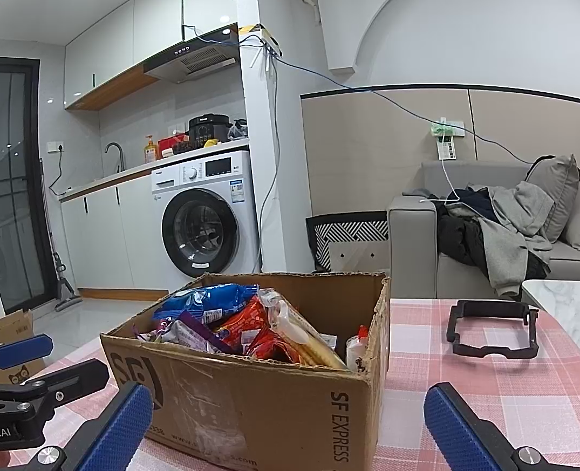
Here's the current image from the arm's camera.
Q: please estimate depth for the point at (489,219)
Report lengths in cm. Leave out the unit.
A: 131.3
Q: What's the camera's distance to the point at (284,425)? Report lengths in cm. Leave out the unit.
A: 17.5
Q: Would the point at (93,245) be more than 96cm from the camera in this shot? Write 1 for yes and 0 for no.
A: 1
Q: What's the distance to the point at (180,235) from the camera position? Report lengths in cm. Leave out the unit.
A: 197.9
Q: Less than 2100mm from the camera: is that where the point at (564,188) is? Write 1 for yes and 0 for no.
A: 1
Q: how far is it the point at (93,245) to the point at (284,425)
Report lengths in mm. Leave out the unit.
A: 2745
